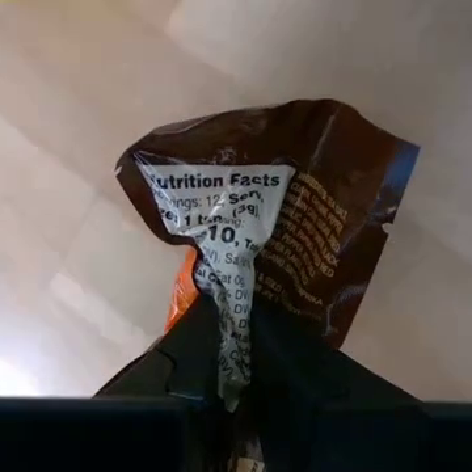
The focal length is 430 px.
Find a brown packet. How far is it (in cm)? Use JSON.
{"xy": [270, 182], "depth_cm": 8.5}
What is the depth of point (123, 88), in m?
0.114
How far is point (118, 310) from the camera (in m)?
0.143
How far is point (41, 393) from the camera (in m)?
0.174
